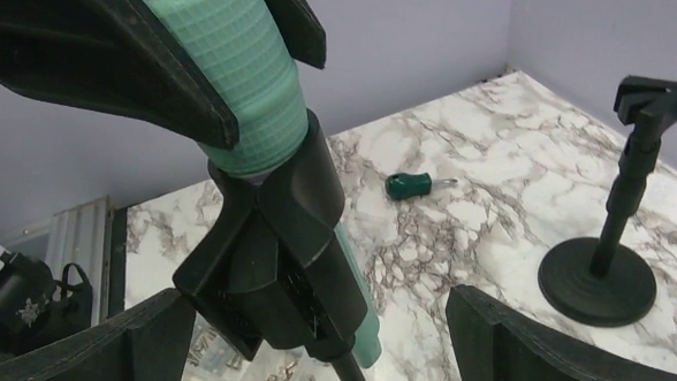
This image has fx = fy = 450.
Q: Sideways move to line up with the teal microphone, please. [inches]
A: left by 1.1 inches
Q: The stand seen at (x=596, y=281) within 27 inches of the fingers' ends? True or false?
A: true
